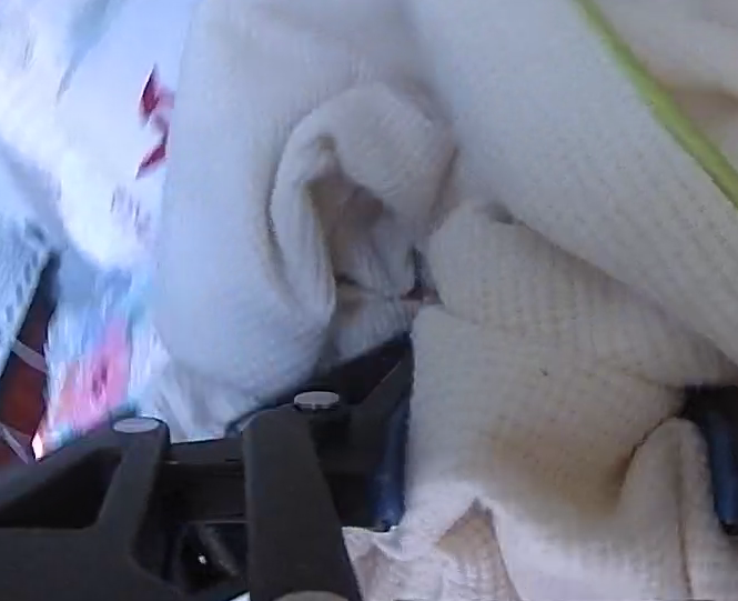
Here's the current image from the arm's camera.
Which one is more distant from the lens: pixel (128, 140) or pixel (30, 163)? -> Of pixel (128, 140) and pixel (30, 163), the camera is farther from pixel (30, 163).
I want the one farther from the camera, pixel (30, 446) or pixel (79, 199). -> Out of pixel (30, 446) and pixel (79, 199), the one further from the camera is pixel (30, 446).
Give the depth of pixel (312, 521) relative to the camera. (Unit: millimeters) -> The camera depth at pixel (312, 521) is 75 mm.
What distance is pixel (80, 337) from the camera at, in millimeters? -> The distance between the lens and pixel (80, 337) is 1127 mm.
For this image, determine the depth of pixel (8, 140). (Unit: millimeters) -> From where the picture was taken, pixel (8, 140) is about 1016 mm away.
